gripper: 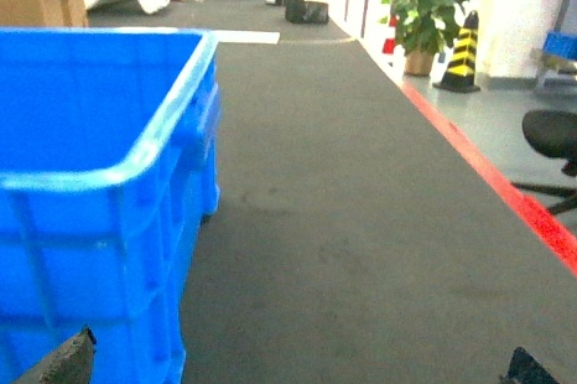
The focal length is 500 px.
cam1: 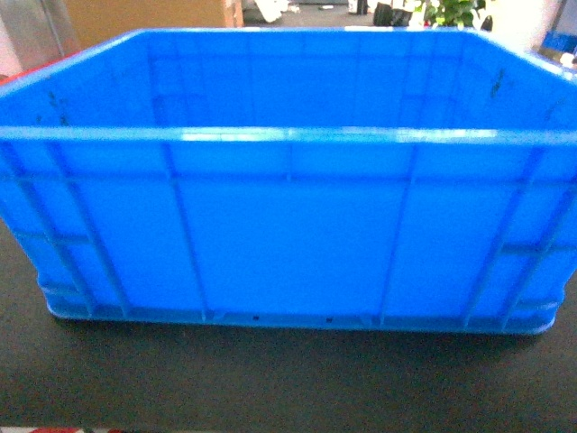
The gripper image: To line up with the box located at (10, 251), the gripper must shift left.
